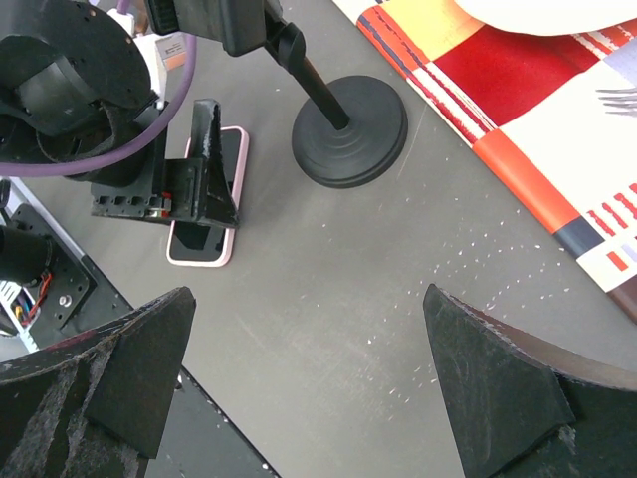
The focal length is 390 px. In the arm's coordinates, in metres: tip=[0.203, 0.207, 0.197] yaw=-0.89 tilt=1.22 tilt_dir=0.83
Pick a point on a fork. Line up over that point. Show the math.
Fork: pixel (611, 100)
Going straight down, the gripper lands at: (395, 334)
Offset right in the picture ~ 0.177 m
Offset up in the picture ~ 0.168 m
Picture right, in the arm's axes = (cos(yaw), sin(yaw)) = (cos(-0.89), sin(-0.89)) = (0.629, -0.777)
Picture up, in the arm's axes = (-sin(yaw), cos(yaw)) = (0.777, 0.629)
Move = offset right * picture right + offset up * picture up = 0.177 * (0.629, -0.777) + 0.168 * (0.777, 0.629) = (0.242, -0.032) m
Target = tip + move = (0.203, 0.207) + (0.242, -0.032) = (0.445, 0.175) m
Length of the move = sqrt(0.242**2 + (-0.032)**2) = 0.244 m
Lined up to begin with (within 0.02 m)? 0.244 >= 0.02, so no
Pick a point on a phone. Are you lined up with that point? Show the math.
Phone: pixel (195, 246)
Going straight down, the gripper lands at: (395, 334)
Offset right in the picture ~ -0.199 m
Offset up in the picture ~ 0.093 m
Picture right, in the arm's axes = (cos(yaw), sin(yaw)) = (cos(-0.89), sin(-0.89)) = (0.629, -0.777)
Picture up, in the arm's axes = (-sin(yaw), cos(yaw)) = (0.777, 0.629)
Move = offset right * picture right + offset up * picture up = -0.199 * (0.629, -0.777) + 0.093 * (0.777, 0.629) = (-0.053, 0.213) m
Target = tip + move = (0.203, 0.207) + (-0.053, 0.213) = (0.150, 0.420) m
Length of the move = sqrt((-0.053)**2 + 0.213**2) = 0.219 m
Lined up (within 0.02 m)? 0.219 >= 0.02, so no
